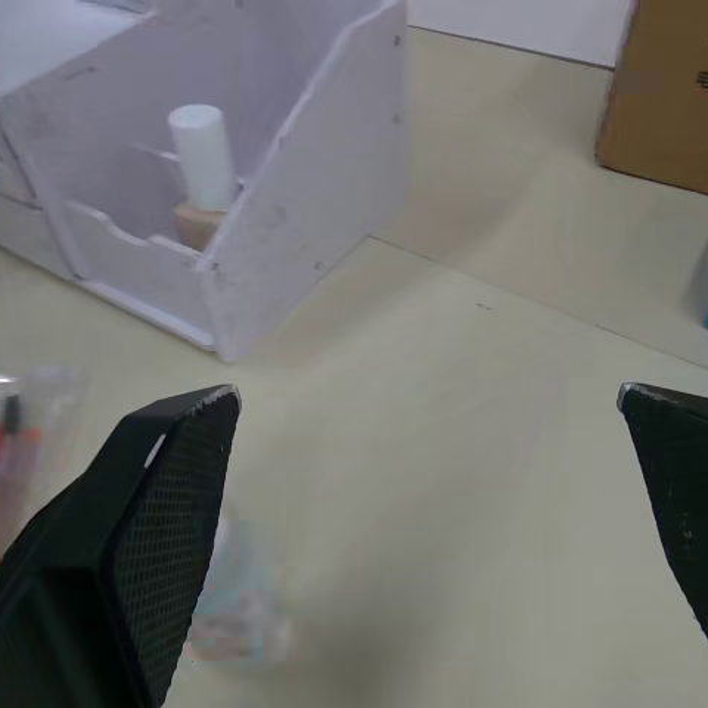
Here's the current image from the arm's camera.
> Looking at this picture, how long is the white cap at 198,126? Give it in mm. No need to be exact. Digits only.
48
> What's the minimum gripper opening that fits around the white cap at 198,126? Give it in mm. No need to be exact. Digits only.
23
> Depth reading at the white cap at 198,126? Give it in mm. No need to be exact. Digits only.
252
